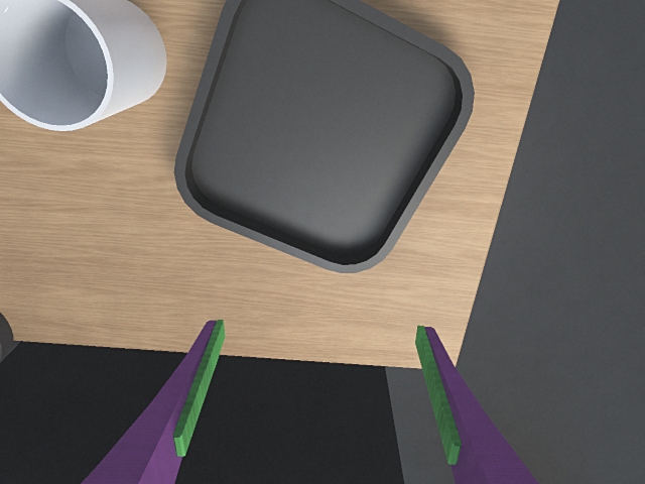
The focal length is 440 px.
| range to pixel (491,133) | 33cm |
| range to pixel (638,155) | 98cm |
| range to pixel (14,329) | 41cm |
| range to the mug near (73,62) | 30cm |
